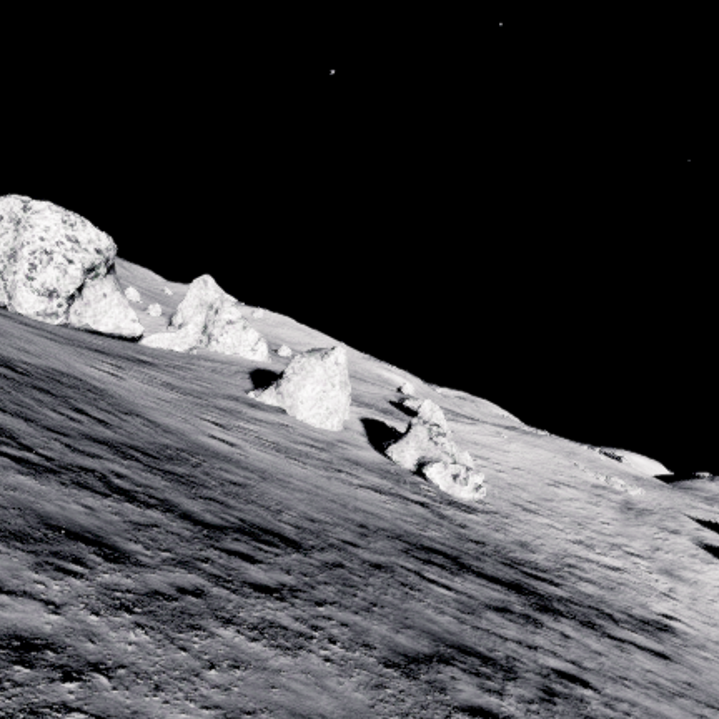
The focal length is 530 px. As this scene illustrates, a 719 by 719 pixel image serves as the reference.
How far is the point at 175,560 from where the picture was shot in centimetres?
721

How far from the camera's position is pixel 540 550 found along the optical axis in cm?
2194

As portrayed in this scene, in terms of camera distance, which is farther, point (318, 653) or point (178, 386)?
point (178, 386)

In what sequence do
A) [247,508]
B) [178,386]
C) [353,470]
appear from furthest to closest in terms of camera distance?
[178,386] → [353,470] → [247,508]

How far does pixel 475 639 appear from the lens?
9.11 metres

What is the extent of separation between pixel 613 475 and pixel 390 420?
2269 centimetres

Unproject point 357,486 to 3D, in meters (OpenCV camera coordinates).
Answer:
(-0.06, 4.72, 19.32)

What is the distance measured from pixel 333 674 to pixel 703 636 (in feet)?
65.6

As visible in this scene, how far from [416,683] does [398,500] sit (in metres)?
13.6

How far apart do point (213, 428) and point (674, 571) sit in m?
26.3

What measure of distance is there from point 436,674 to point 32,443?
25.6 feet

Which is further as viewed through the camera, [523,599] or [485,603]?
[523,599]

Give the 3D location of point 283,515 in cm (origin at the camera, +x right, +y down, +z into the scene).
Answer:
(-171, 359, 1209)

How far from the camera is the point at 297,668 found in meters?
5.72

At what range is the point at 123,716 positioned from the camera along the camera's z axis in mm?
3955

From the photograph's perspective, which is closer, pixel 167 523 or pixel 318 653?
pixel 318 653

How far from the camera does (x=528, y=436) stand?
52559mm

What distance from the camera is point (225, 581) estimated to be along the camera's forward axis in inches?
283

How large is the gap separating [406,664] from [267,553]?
3122 mm

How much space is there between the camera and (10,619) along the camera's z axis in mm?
4518

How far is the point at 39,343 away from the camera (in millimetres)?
22808

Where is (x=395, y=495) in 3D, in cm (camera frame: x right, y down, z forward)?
(143, 540, 2071)

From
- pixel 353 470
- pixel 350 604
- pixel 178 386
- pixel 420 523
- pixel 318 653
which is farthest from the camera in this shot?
pixel 178 386
